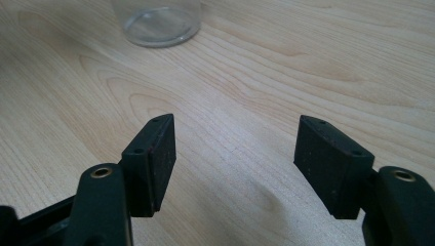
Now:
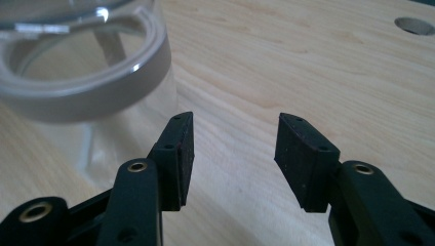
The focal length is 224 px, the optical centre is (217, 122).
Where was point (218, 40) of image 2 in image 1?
out of view
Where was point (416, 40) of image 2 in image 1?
out of view
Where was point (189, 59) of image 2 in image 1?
[209, 14]
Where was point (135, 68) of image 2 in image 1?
moved
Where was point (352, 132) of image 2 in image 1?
[380, 78]
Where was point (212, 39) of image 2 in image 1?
out of view
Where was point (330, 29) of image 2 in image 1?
out of view
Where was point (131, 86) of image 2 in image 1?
moved
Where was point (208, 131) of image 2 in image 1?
[231, 75]
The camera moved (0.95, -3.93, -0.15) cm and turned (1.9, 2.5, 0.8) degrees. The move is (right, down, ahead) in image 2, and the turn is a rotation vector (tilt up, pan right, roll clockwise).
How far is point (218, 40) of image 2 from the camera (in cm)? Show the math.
Same point in image 1: out of view, so can't triangulate
Depth by eye ≈ 26.8 cm
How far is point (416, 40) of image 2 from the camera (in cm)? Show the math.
Same point in image 1: out of view, so can't triangulate
Depth by eye ≈ 27.3 cm
